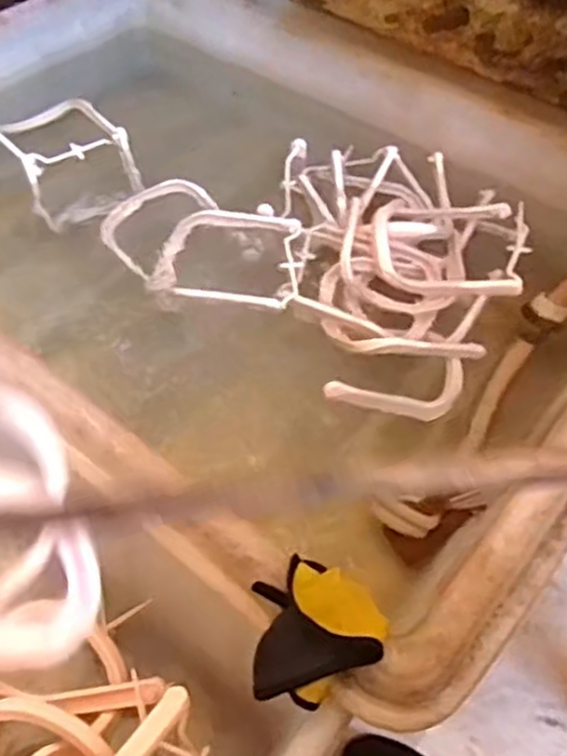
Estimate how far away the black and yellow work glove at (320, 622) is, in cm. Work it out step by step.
Edges: (312, 560), (312, 711)
Physical span: about 11.7 cm
Span in pixels = 711 - 560 = 151 px
Focal length: about 740 px
Depth = focal length * physical span / span in pixels = 740 * 11.7 / 151 = 57.3 cm
